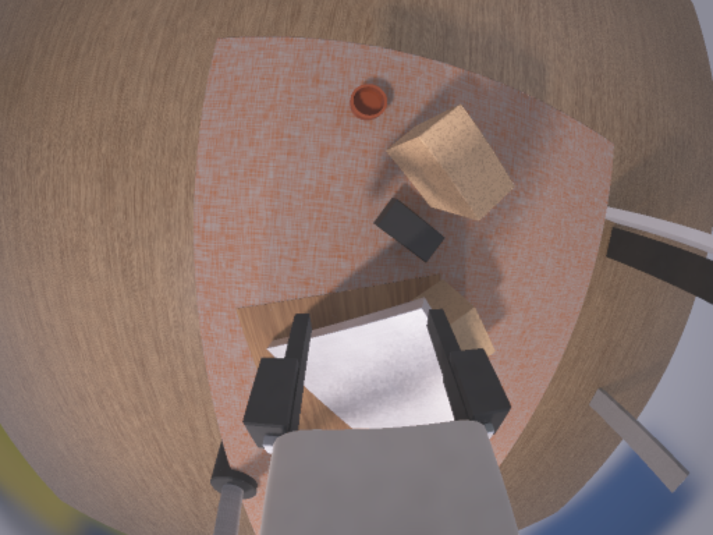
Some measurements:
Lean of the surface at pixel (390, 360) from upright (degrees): 59°
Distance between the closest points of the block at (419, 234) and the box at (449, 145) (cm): 1.8cm
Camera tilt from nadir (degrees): 19°
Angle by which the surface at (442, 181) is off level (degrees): 90°
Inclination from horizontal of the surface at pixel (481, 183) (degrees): 0°
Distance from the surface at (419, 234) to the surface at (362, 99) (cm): 14.7cm
